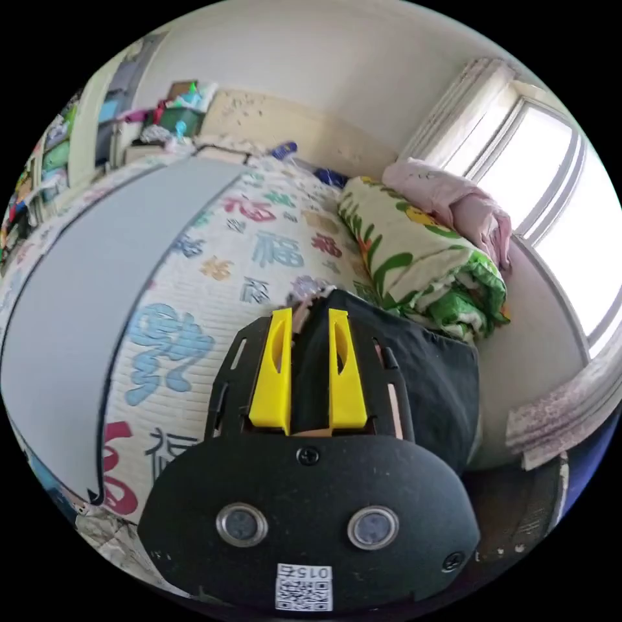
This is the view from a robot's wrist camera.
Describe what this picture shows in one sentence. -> A gripper with yellow fingers is held over a bed covered in colourful printed characters, with rolled-up bedding beside a bright window and assorted belongings at the far end.
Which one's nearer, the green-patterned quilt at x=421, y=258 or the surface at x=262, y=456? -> the surface at x=262, y=456
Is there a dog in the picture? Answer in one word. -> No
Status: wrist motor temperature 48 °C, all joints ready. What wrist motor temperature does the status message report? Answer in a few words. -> 48 °C
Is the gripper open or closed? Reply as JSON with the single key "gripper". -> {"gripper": "open"}
